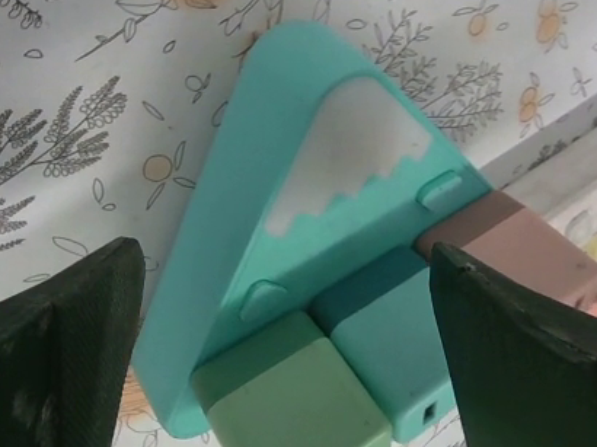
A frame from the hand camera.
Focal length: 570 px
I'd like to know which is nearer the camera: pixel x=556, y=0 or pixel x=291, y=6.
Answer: Comparing how far pixel x=556, y=0 and pixel x=291, y=6 are from the camera, the nearer is pixel x=291, y=6.
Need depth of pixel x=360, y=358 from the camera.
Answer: The z-distance from the camera to pixel x=360, y=358 is 0.161 m.
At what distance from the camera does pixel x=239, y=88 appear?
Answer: The distance from the camera to pixel x=239, y=88 is 0.160 m.
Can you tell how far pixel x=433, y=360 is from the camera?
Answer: In this image, the depth of pixel x=433, y=360 is roughly 0.160 m.
